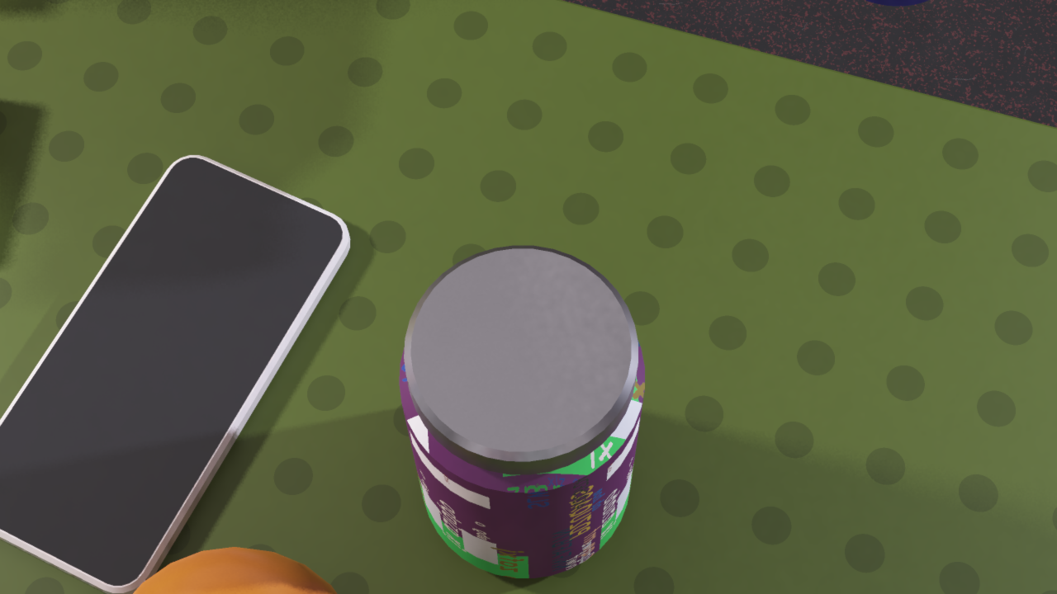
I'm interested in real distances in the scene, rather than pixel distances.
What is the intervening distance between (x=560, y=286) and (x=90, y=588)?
0.198 meters

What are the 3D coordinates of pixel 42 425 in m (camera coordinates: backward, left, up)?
(-0.549, 0.162, -0.043)

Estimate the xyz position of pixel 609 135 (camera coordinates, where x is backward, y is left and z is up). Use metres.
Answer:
(-0.602, -0.030, 0.059)

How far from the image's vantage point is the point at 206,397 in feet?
1.812

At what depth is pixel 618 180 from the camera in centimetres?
59.4

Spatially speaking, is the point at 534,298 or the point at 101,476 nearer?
the point at 534,298

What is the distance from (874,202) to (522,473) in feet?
0.693

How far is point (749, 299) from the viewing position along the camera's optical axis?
0.574 meters

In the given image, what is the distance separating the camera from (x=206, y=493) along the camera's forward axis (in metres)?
0.547

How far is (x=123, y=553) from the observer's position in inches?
20.88

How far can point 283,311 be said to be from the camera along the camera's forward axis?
565 mm

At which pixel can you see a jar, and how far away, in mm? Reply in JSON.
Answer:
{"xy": [523, 408], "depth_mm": 435}

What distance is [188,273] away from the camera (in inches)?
22.50

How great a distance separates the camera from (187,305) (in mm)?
567

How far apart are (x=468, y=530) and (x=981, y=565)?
0.170 metres

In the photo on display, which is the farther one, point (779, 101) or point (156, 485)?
point (779, 101)

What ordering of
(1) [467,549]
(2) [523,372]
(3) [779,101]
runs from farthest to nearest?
1. (3) [779,101]
2. (1) [467,549]
3. (2) [523,372]

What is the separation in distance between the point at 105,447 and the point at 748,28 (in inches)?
50.94
